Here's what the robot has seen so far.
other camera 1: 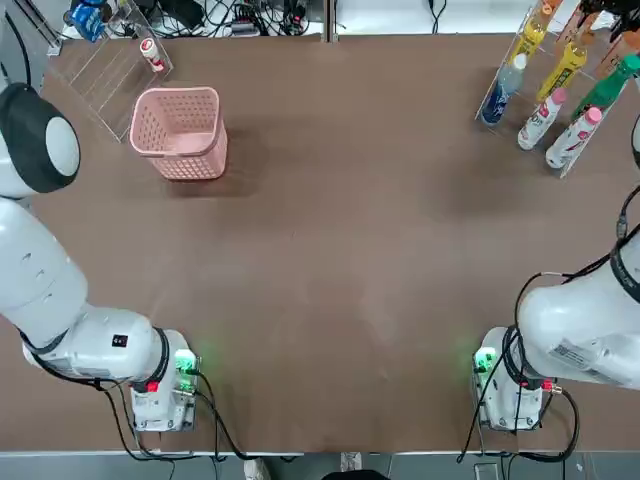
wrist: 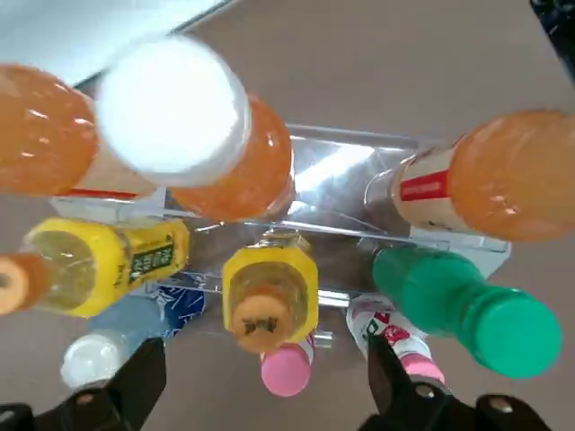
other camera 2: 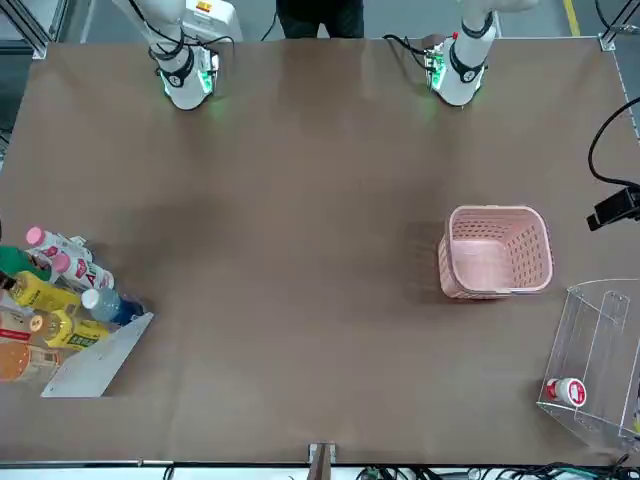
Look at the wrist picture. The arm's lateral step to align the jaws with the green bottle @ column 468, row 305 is 4in to the right.
